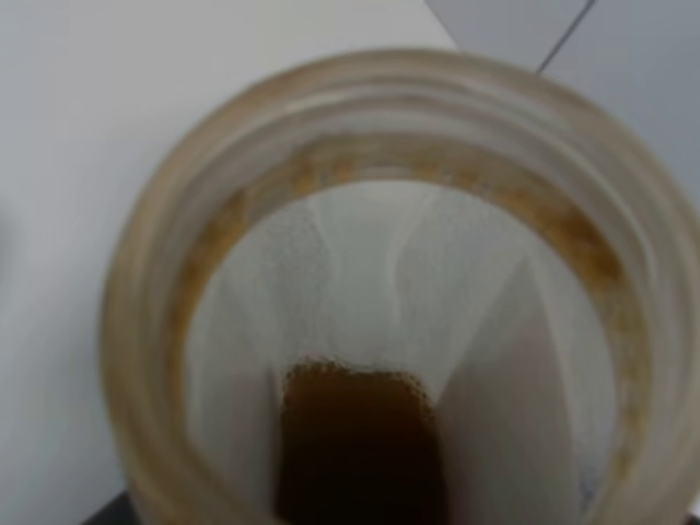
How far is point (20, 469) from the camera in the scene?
0.884 feet

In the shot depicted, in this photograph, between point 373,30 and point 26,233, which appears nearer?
point 26,233

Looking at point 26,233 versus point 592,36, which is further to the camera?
point 592,36

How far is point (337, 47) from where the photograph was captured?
0.464 meters

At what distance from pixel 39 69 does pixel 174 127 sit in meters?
0.078

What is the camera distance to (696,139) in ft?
1.301

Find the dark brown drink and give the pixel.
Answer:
(361, 448)

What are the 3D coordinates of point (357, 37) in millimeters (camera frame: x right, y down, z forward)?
(7, -165, 476)

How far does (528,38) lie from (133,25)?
0.280 meters

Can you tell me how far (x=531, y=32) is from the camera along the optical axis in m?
0.490

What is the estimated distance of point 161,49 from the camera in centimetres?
40.5

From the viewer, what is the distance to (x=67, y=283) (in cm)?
31.3

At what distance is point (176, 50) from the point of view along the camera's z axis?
0.409m

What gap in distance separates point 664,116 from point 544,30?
11.8cm

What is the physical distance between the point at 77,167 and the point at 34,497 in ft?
0.542

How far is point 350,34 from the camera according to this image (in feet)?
1.559

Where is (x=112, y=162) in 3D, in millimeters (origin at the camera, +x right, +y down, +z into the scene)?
(-126, -56, 355)
